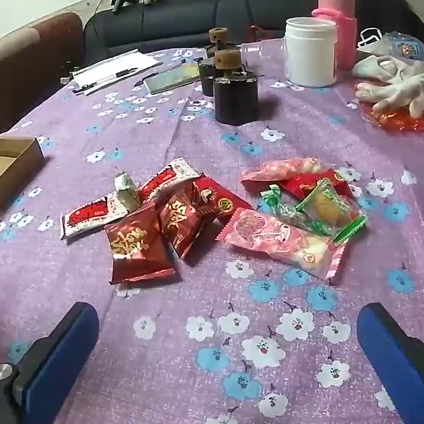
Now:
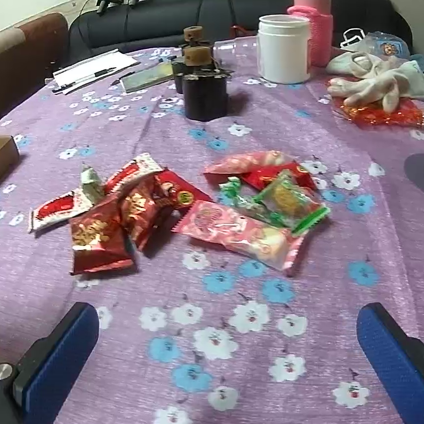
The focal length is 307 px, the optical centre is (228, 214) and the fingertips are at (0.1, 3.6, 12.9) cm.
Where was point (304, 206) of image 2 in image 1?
[345, 215]
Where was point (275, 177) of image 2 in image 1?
[314, 185]
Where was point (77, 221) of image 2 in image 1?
[114, 228]
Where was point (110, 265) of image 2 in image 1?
[152, 274]
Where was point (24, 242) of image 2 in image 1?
[55, 249]
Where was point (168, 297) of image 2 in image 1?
[213, 306]
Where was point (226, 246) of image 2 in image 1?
[270, 255]
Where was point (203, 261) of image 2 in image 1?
[247, 270]
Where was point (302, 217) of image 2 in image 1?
[343, 226]
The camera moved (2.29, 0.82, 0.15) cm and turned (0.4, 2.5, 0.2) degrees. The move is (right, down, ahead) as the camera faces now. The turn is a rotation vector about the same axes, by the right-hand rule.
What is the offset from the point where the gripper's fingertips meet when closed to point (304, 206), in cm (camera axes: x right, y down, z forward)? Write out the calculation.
In image 1: (345, 215)
Lens distortion: too large to triangulate
Estimated depth ≈ 23.1 cm
Right of the camera = (x - centre x) * depth / focal length = (304 - 228) * 23.1 / 307 = 5.7 cm
Down from the camera = (y - centre y) * depth / focal length = (206 - 214) * 23.1 / 307 = -0.6 cm
From the fingertips = (right, down, depth) - fingertips = (5.7, -0.6, 23.1) - (0.1, 3.6, 12.9) = (5.6, -4.2, 10.2) cm
Between the fingers? no
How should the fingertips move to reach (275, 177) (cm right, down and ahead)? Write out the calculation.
In image 1: (314, 185)
Lens distortion: too large to triangulate
Estimated depth ≈ 26.4 cm
Right of the camera = (x - centre x) * depth / focal length = (275 - 228) * 26.4 / 307 = 4.0 cm
Down from the camera = (y - centre y) * depth / focal length = (177 - 214) * 26.4 / 307 = -3.2 cm
From the fingertips = (right, down, depth) - fingertips = (4.0, -3.2, 26.4) - (0.1, 3.6, 12.9) = (3.9, -6.8, 13.5) cm
Between the fingers? no
